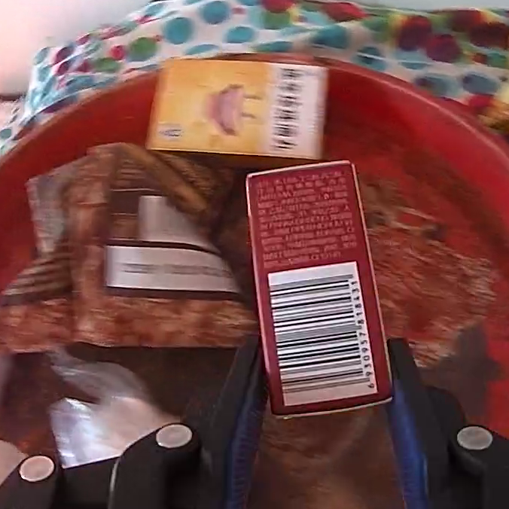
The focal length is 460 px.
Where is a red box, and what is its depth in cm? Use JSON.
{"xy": [315, 288], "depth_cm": 10.8}
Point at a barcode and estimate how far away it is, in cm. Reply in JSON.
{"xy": [324, 348], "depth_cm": 10.3}
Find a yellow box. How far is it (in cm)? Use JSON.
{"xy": [211, 104], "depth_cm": 22.2}
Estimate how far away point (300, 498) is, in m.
0.156
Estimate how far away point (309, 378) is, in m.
0.100
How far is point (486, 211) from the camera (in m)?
0.223
